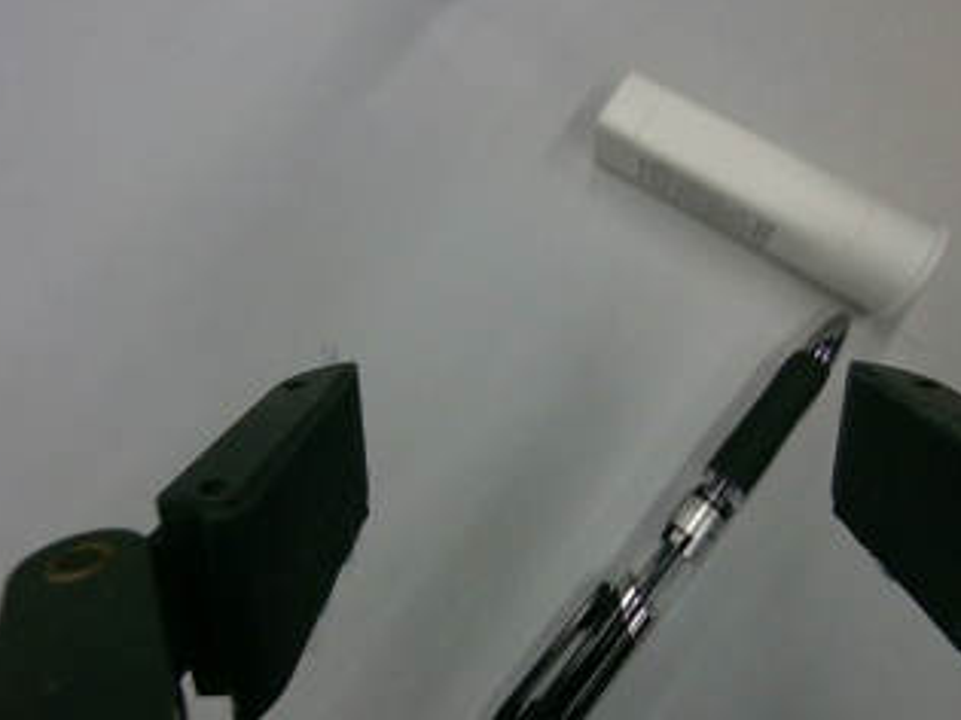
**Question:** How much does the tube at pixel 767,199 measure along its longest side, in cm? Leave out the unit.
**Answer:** 9

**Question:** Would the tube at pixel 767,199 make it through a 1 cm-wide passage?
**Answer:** No.

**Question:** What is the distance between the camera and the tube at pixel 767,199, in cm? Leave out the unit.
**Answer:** 16

